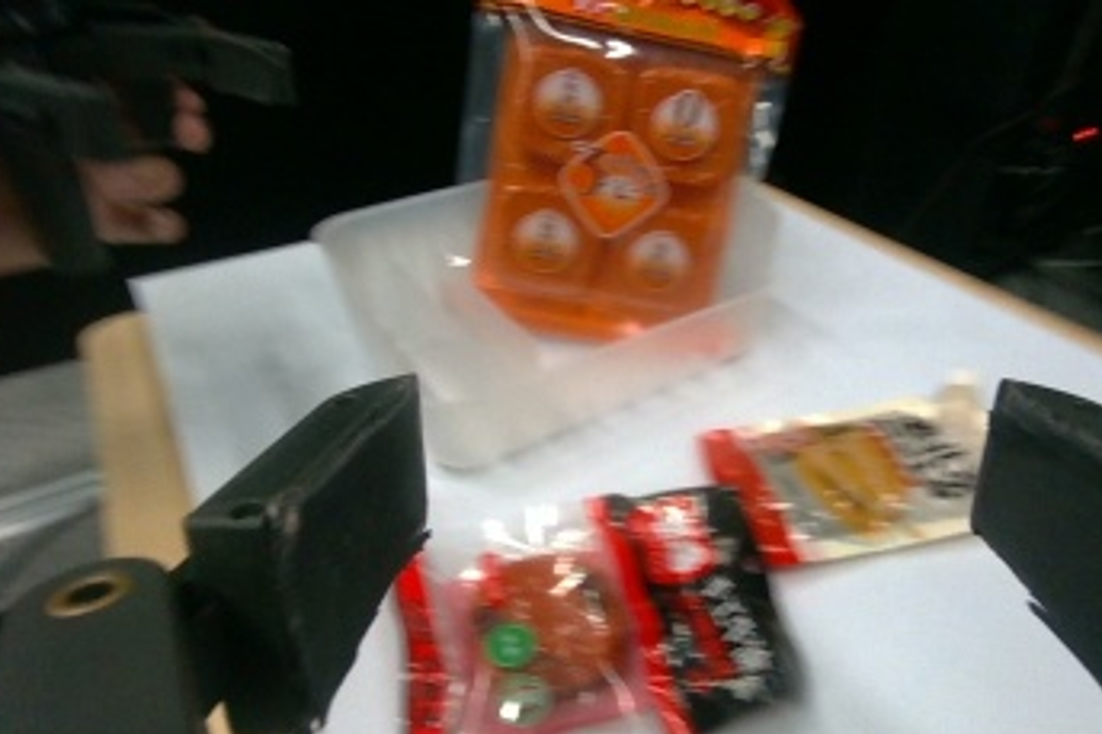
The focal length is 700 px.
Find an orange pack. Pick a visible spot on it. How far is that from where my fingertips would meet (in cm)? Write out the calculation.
Where the fingertips would meet: pixel (684, 424), depth ≈ 11.2 cm
Orange pack: pixel (623, 88), depth ≈ 39.8 cm
Ahead = object depth - fingertip depth = 39.8 - 11.2 = 28.6 cm
Right of the fingertips ≈ -1.3 cm
Down from the fingertips ≈ -17.6 cm
Total distance = sqrt(ahead^2 + right^2 + down^2) = sqrt(28.6^2 + (-1.3)^2 + (-17.6)^2) = 33.6 cm
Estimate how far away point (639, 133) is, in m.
0.404
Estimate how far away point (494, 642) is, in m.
0.251
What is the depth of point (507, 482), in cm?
34.9
